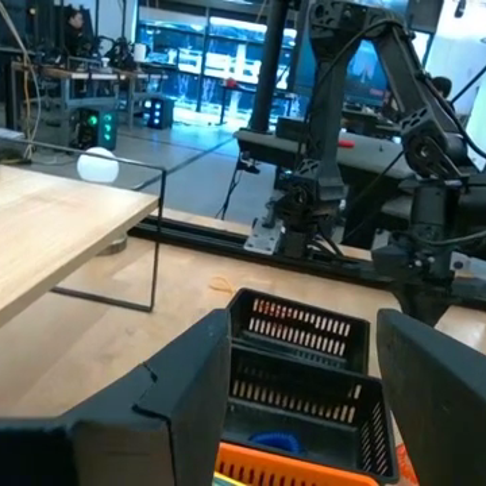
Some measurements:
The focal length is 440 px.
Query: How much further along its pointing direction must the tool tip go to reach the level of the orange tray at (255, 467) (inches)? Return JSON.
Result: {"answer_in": 5.0}
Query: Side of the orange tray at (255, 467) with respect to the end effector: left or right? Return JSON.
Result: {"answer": "left"}
